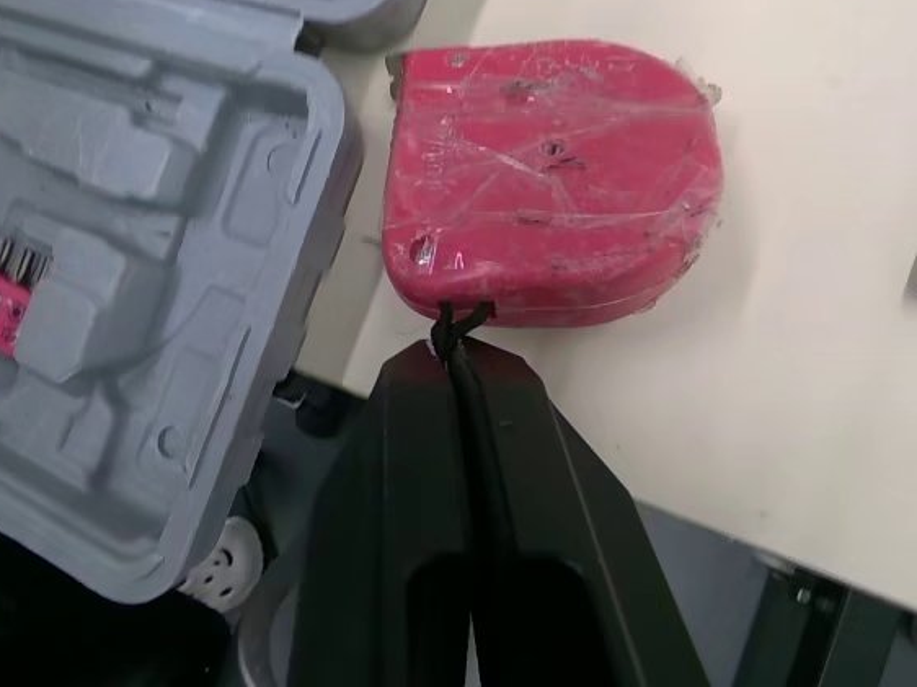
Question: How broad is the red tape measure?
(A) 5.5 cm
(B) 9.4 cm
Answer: (A)

